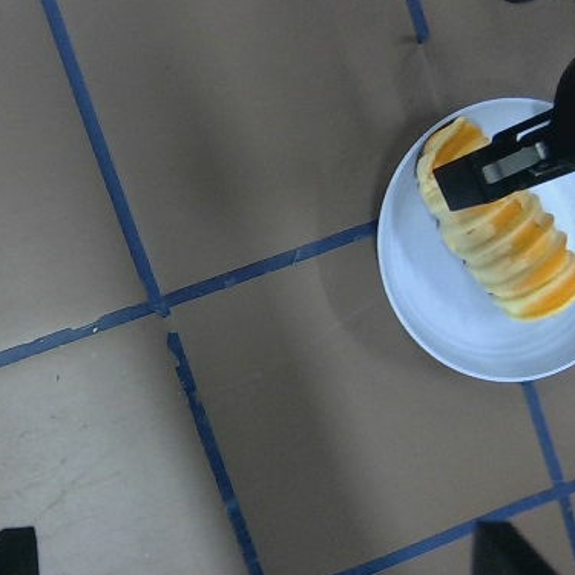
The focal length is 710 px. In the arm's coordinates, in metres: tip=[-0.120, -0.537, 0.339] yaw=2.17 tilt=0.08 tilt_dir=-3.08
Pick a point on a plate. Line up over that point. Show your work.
Plate: at (440, 302)
Going straight down, the gripper lands at: (196, 345)
Error right in the picture ~ 0.179 m
Error up in the picture ~ 0.027 m
Picture right, in the arm's axes = (cos(yaw), sin(yaw)) = (cos(2.17), sin(2.17)) = (-0.564, 0.826)
Picture up, in the arm's axes = (-sin(yaw), cos(yaw)) = (-0.826, -0.564)
Move = error right * picture right + error up * picture up = 0.179 * (-0.564, 0.826) + 0.027 * (-0.826, -0.564) = (-0.123, 0.133) m
Goal = tip + move = (-0.120, -0.537) + (-0.123, 0.133) = (-0.243, -0.404) m
Distance to move = sqrt((-0.123)**2 + 0.133**2) = 0.181 m
Lined up before moving (within 0.02 m)? 0.181 >= 0.02, so no
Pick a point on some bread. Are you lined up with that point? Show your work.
Bread: at (508, 241)
Going straight down, the gripper lands at: (196, 345)
Error right in the picture ~ 0.208 m
Error up in the picture ~ 0.070 m
Picture right, in the arm's axes = (cos(yaw), sin(yaw)) = (cos(2.17), sin(2.17)) = (-0.564, 0.826)
Picture up, in the arm's axes = (-sin(yaw), cos(yaw)) = (-0.826, -0.564)
Move = error right * picture right + error up * picture up = 0.208 * (-0.564, 0.826) + 0.070 * (-0.826, -0.564) = (-0.175, 0.132) m
Goal = tip + move = (-0.120, -0.537) + (-0.175, 0.132) = (-0.295, -0.405) m
Distance to move = sqrt((-0.175)**2 + 0.132**2) = 0.219 m
Lined up (within 0.02 m)? 0.219 >= 0.02, so no
